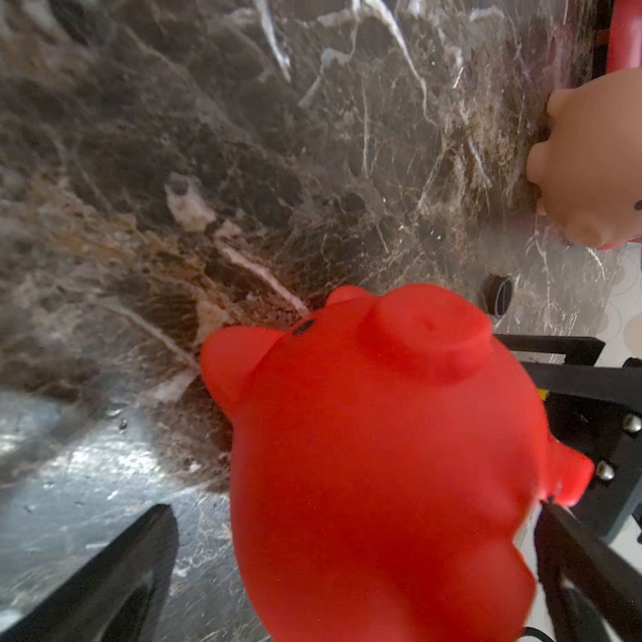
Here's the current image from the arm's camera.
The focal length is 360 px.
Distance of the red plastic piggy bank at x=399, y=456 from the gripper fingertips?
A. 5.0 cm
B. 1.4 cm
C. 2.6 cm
C
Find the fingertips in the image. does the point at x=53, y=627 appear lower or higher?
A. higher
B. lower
B
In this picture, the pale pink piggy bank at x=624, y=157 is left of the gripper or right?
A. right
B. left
A
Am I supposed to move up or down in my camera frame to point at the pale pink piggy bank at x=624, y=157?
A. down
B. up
B
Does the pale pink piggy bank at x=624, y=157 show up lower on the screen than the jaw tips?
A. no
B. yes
A
